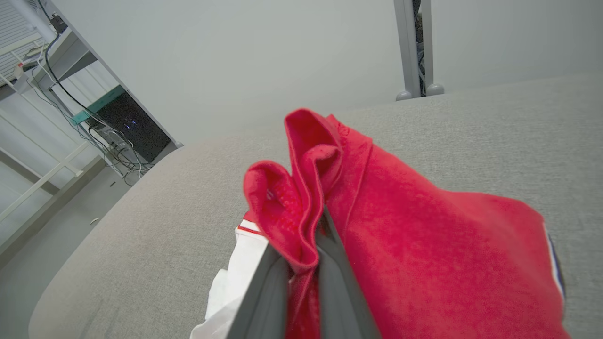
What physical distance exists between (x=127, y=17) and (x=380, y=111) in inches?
29.27

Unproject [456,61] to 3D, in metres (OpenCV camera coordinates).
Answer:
(0.333, -0.230, 0.489)

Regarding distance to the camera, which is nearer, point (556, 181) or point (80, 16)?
point (556, 181)

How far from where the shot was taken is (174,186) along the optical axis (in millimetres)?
475

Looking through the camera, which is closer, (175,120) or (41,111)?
(175,120)

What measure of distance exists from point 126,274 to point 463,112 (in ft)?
1.642

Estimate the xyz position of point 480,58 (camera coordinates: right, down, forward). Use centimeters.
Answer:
(37.0, -22.9, 46.7)

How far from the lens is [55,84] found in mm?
1070

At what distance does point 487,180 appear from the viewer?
19.8 centimetres

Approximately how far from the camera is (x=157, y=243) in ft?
1.116

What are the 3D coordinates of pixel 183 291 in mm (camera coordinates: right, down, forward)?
(-129, 135, 252)

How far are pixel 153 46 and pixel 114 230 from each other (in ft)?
1.778

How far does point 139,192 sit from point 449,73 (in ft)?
2.512

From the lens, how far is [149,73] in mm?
748

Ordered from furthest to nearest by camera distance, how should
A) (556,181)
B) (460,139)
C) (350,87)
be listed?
(350,87) > (460,139) > (556,181)

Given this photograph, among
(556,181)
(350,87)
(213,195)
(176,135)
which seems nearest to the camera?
(556,181)

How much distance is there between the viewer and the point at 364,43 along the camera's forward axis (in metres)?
0.520

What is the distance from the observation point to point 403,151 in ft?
0.868

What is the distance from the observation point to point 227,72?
0.682 m

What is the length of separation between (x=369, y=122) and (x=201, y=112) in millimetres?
668

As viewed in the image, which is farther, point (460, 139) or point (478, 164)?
point (460, 139)

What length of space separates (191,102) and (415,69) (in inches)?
27.36

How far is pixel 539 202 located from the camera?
168mm
